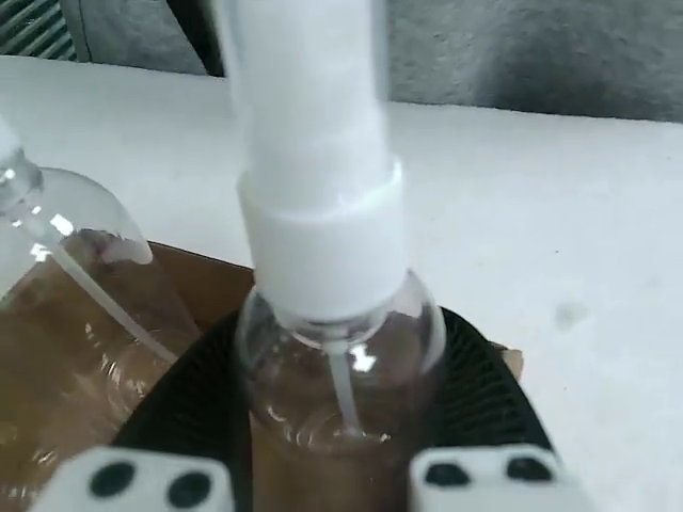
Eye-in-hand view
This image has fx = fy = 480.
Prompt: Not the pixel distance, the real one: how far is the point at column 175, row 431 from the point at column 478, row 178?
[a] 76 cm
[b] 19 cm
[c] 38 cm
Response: [b]

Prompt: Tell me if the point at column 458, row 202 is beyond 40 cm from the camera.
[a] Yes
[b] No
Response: [b]

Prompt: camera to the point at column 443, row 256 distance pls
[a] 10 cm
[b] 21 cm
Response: [b]

